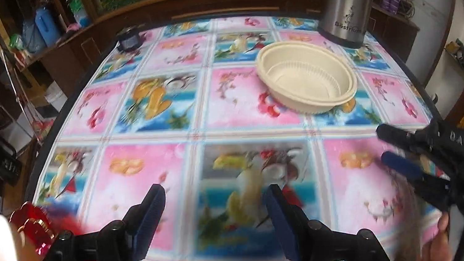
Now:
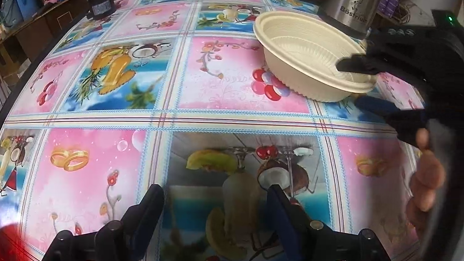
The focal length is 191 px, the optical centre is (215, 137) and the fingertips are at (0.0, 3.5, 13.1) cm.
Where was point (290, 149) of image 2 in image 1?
[284, 151]
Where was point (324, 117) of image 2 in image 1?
[314, 125]
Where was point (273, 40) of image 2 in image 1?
[272, 71]
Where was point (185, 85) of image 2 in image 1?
[210, 110]
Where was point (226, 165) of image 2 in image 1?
[240, 165]
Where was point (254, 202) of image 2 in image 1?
[259, 188]
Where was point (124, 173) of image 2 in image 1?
[171, 173]
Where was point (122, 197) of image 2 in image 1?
[171, 189]
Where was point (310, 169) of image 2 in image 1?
[300, 164]
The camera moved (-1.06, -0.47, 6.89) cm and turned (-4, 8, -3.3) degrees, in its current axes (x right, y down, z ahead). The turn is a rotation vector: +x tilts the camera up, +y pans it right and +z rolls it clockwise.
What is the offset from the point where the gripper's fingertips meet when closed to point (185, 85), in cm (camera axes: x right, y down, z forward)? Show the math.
In image 1: (210, 110)
Lens distortion: too large to triangulate
Estimated depth ≈ 17.4 cm
Right of the camera = (x - centre x) × depth / focal length = (185 - 215) × 17.4 / 191 = -2.7 cm
Down from the camera = (y - centre y) × depth / focal length = (85 - 137) × 17.4 / 191 = -4.7 cm
Offset = (right, down, depth) - fingertips = (-2.7, -4.7, 17.4) - (0.0, 3.5, 13.1) = (-2.7, -8.2, 4.3) cm
Would the fingertips close on that exact spot? no
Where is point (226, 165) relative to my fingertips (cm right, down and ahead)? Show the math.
In image 1: (240, 165)
Lens distortion: small
With the camera's turn undone = (240, 165) rotated by (4, -8, 3.3) degrees = (212, 152)
Parallax in x = 212 - 226 = -14 px
Pixels from centre = 212 - 215 = -3 px
Depth = (focal length × move right - pixels from centre × move ahead) / parallax = (191 × (-1.06) - (-3) × 6.89) / (-14) = (-202.46 - (-20.67)) / (-14) = -181.79 / (-14) = 13.0 cm
Right of the camera = (x - centre x) × depth / focal length = (226 - 215) × 13.0 / 191 = 0.7 cm
Down from the camera = (y - centre y) × depth / focal length = (165 - 137) × 13.0 / 191 = 1.9 cm
Offset = (right, down, depth) - fingertips = (0.7, 1.9, 13.0) - (0.0, 3.5, 13.1) = (0.7, -1.6, -0.1) cm
Would the fingertips close on that exact spot? maybe
